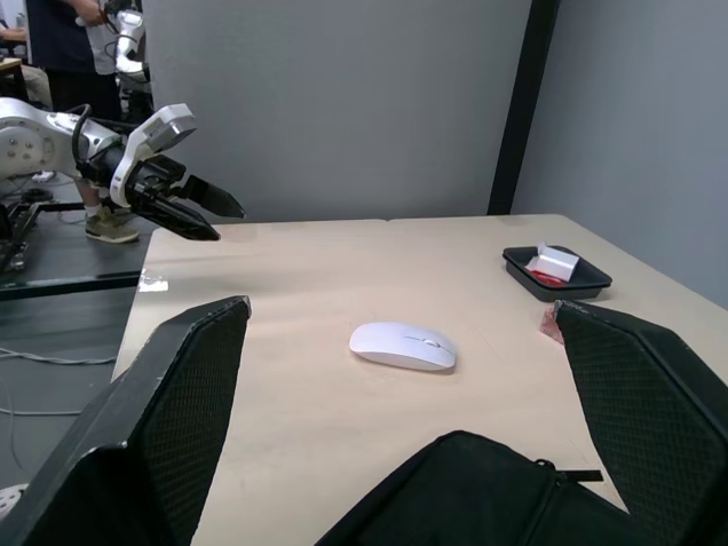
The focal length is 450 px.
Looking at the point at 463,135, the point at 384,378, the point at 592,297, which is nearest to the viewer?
the point at 384,378

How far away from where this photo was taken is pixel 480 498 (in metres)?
0.293

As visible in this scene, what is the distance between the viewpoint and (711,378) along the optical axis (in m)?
0.066

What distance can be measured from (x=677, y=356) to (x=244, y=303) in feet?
0.277

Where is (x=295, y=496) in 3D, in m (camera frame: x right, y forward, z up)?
(-0.049, 0.321, -0.161)

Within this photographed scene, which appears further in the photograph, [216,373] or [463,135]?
[463,135]

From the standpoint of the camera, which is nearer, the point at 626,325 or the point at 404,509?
the point at 626,325

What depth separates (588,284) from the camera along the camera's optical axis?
0.603 meters

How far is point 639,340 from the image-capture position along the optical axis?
0.074 metres

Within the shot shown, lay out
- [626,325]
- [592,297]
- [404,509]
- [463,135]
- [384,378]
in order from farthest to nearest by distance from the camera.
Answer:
[463,135], [592,297], [384,378], [404,509], [626,325]

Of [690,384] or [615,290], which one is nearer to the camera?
[690,384]

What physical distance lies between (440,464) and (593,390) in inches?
10.17

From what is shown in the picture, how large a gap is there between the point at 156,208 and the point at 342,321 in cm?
23.6

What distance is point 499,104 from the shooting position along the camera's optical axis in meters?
0.885

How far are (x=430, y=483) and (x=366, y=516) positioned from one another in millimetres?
51

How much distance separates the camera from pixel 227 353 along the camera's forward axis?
0.290 feet

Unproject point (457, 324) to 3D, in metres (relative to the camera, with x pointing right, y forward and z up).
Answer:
(0.111, 0.534, -0.062)

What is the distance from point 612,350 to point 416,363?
38.2cm

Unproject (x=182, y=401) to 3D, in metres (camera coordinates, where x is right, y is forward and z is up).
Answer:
(-0.028, 0.068, -0.019)

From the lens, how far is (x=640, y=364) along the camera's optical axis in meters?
0.073

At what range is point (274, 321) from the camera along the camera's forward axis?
1.662 ft

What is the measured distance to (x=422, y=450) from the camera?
333 mm

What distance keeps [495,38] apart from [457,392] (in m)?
0.687
